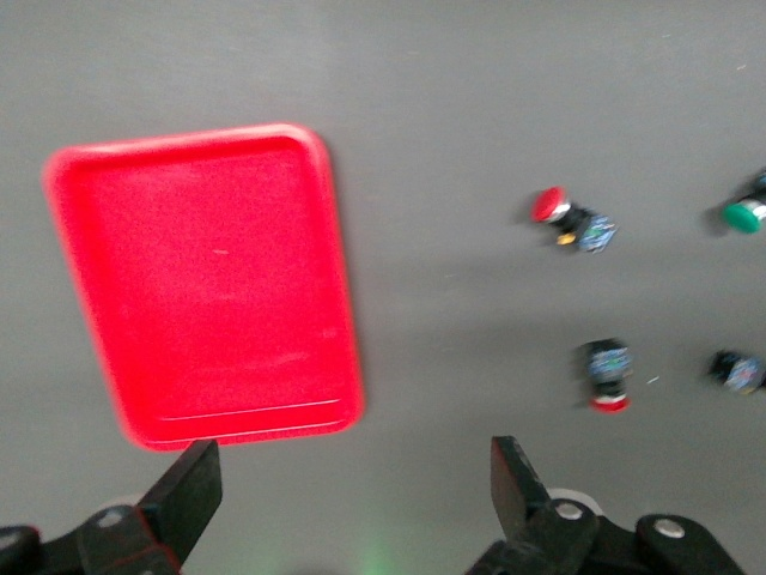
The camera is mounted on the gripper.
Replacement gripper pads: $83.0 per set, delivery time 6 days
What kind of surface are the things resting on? They are resting on a plain grey surface.
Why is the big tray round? It isn't; it's roughly rectangular
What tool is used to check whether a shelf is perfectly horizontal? A spirit level
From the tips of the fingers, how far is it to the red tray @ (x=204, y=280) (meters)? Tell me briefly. Distance from the fingertips to the red tray @ (x=204, y=280): 0.385 m.
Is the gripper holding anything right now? No, nothing
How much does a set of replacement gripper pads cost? A set of replacement gripper pads costs $83.0.
